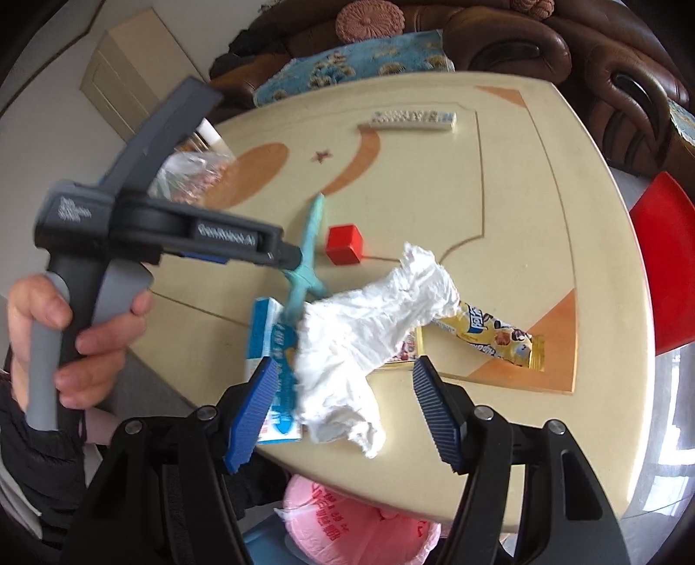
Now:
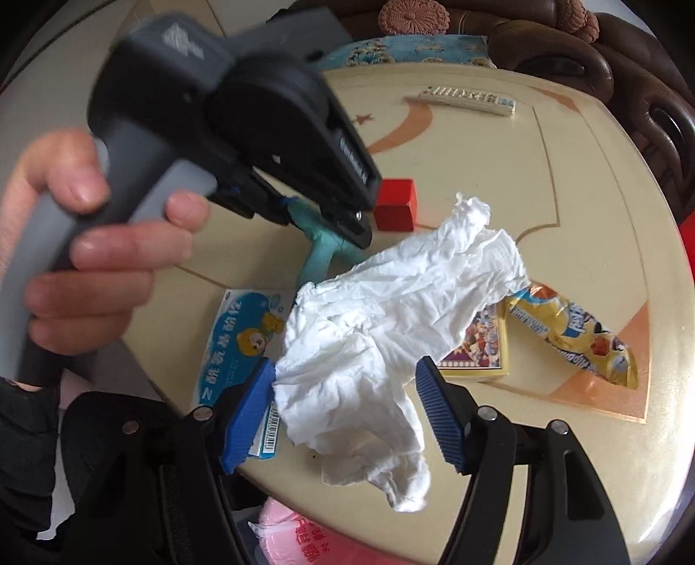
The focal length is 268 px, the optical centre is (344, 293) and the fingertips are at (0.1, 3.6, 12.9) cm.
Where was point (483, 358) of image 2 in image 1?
[403, 354]
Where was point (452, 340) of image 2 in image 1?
[392, 349]
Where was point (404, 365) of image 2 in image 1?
[363, 364]
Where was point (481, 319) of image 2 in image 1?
[410, 333]
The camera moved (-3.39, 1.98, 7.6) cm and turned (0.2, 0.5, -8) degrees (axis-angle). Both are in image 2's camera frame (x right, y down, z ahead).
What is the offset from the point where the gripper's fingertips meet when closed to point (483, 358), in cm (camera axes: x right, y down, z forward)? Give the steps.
Same point in image 1: (403, 354)
Lens distortion: too large to triangulate
Depth by eye ≈ 12.0 cm
Right of the camera ≈ 7.1 cm
Down from the camera ≈ 3.3 cm
Offset = (right, down, depth) - fingertips = (7.1, 3.3, 12.0) - (0.1, 3.6, 12.9) = (7.0, -0.3, -0.9) cm
Between the fingers? no
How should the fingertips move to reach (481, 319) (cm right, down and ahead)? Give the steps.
Same point in image 1: (410, 333)
Lens distortion: too large to triangulate
Depth by eye ≈ 13.0 cm
Right of the camera ≈ 7.4 cm
Down from the camera ≈ 1.4 cm
Offset = (right, down, depth) - fingertips = (7.4, 1.4, 13.0) - (0.1, 3.6, 12.9) = (7.3, -2.2, 0.1) cm
Between the fingers? no
